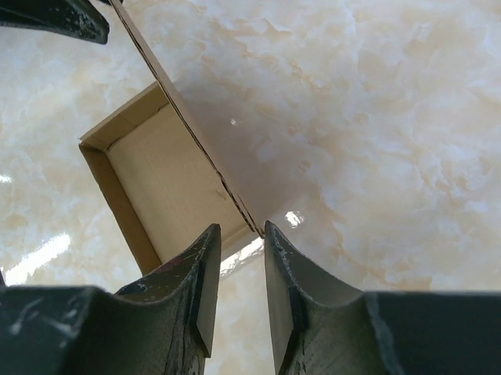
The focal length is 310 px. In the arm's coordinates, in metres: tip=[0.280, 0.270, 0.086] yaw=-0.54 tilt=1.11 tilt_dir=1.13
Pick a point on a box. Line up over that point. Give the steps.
Box: at (164, 189)
Going straight down, the gripper lands at: (263, 240)
Error right in the image ~ -0.079 m
Error up in the image ~ 0.040 m
Image right, in the arm's axes = (cos(yaw), sin(yaw)) = (cos(-0.54), sin(-0.54)) = (0.858, -0.514)
Image up, in the arm's axes = (-sin(yaw), cos(yaw)) = (0.514, 0.858)
Move = error right * image right + error up * image up = -0.079 * (0.858, -0.514) + 0.040 * (0.514, 0.858) = (-0.047, 0.075) m
Goal = tip + move = (0.280, 0.270) + (-0.047, 0.075) = (0.233, 0.345) m
Length of the move = sqrt((-0.047)**2 + 0.075**2) = 0.089 m
Lined up to begin with (within 0.02 m)? 0.089 >= 0.02, so no
